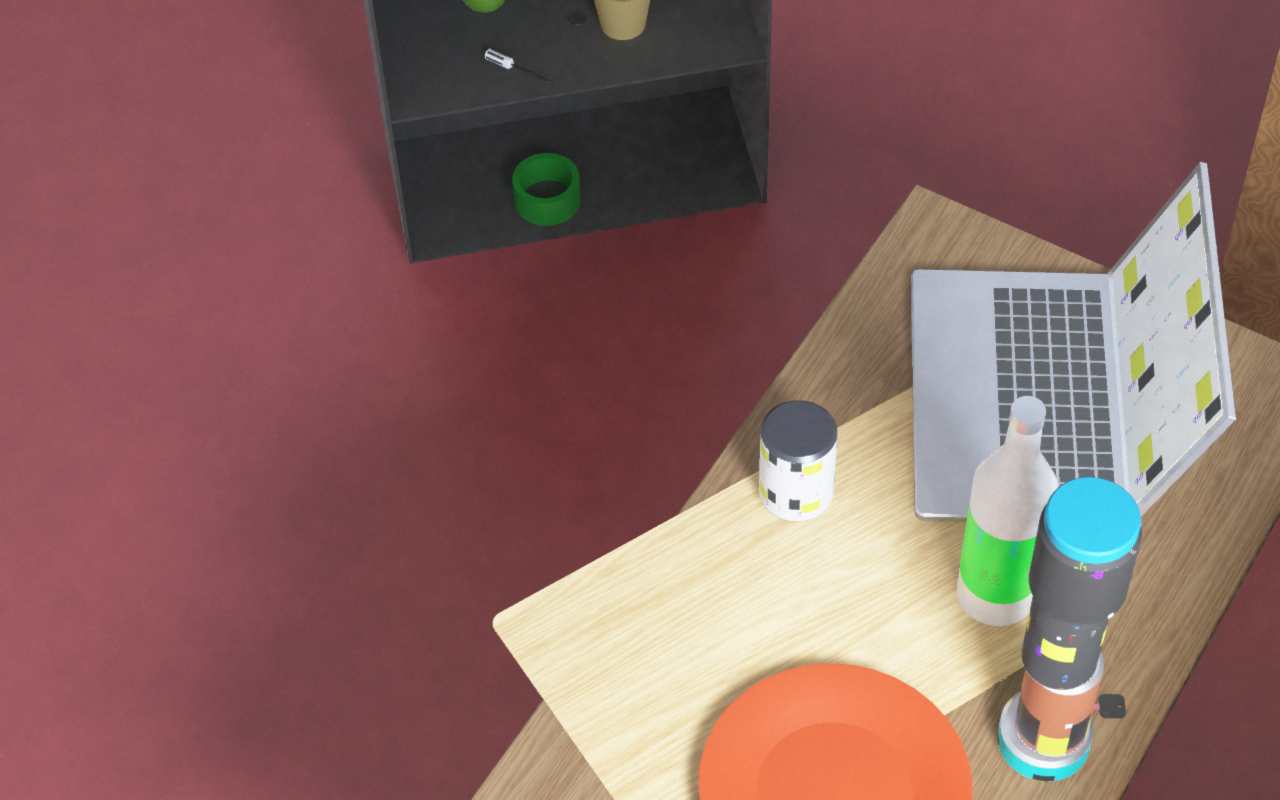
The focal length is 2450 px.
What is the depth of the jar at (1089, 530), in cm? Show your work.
Real size ≈ 12.6 cm
Edge pixels: (1067, 622), (1102, 479)
Size in the image = √((1102 - 1067)² + (622 - 479)²) = 147 px
Depth = focal length · real size / size in the image = 2450 · 12.6 / 147 = 210.0 cm
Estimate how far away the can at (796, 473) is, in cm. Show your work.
Real size ≈ 12.3 cm
Edge pixels: (793, 520), (801, 400)
Size in the image = √((801 - 793)² + (520 - 400)²) = 120 px
Depth = focal length · real size / size in the image = 2450 · 12.3 / 120 = 251.1 cm
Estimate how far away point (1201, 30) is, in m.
3.706
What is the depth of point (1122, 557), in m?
1.955
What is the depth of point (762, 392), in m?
3.327
